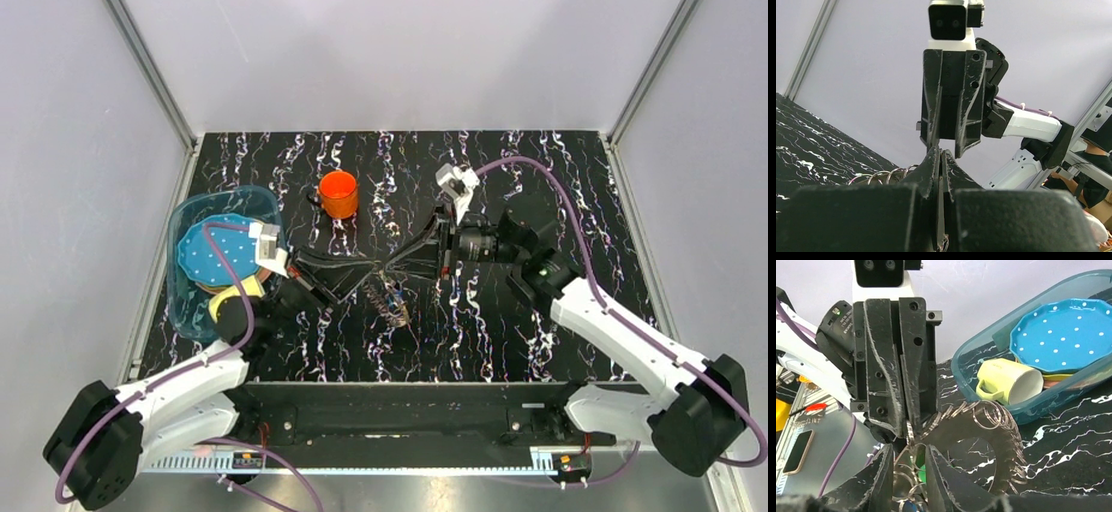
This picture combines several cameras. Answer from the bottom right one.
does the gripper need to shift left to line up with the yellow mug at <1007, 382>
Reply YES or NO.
NO.

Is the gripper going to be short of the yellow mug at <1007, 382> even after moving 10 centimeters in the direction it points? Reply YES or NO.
YES.

